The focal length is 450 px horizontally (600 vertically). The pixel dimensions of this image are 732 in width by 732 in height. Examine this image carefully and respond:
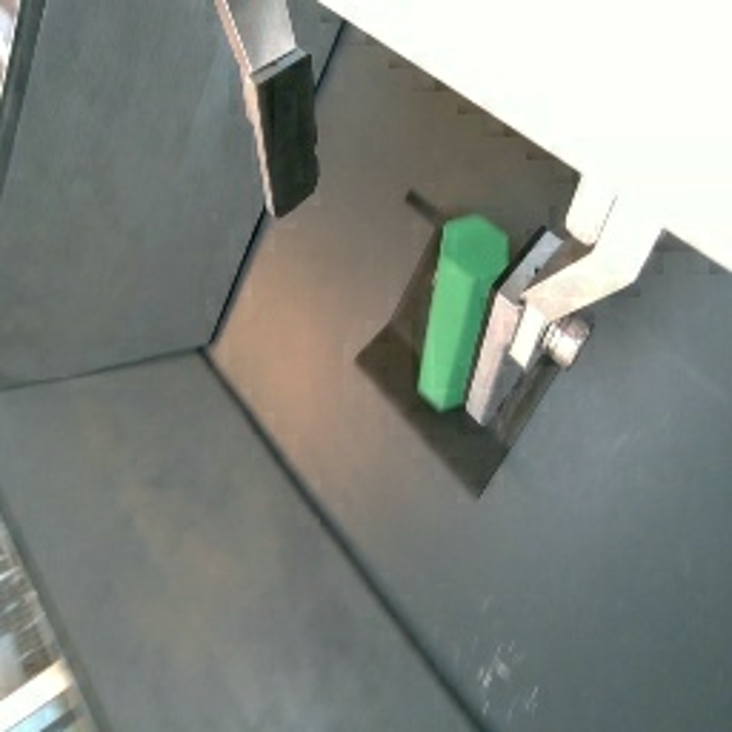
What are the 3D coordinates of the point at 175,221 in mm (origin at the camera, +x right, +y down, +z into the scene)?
(-170, -101, 414)

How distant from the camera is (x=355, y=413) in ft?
1.280

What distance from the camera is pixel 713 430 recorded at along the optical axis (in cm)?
27.2

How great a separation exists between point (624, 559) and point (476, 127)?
9.89 inches

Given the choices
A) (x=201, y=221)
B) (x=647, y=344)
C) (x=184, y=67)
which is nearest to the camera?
(x=647, y=344)

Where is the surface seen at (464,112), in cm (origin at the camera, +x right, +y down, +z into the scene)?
(8.1, -14.4, 33.6)

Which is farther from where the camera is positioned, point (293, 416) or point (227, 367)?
point (227, 367)

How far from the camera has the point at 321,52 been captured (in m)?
0.381

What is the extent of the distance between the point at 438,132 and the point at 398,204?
0.167 ft

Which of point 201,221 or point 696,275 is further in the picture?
point 201,221

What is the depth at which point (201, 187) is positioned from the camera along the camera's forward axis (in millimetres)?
406

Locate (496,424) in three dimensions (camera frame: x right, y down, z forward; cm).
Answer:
(10.1, 3.2, 32.7)

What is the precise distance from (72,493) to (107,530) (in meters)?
0.046

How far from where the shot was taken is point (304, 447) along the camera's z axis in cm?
41.7

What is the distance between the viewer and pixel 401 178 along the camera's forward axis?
362 millimetres

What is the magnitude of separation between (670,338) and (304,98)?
0.260 m

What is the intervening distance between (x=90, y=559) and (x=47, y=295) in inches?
7.56

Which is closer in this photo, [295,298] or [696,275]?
[696,275]

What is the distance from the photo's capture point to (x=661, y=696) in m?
0.290

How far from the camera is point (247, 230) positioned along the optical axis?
0.426m

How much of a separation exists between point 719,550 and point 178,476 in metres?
0.415

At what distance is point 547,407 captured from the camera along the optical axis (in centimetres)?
31.7

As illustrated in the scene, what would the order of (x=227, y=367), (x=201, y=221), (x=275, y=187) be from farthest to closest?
(x=227, y=367) → (x=201, y=221) → (x=275, y=187)
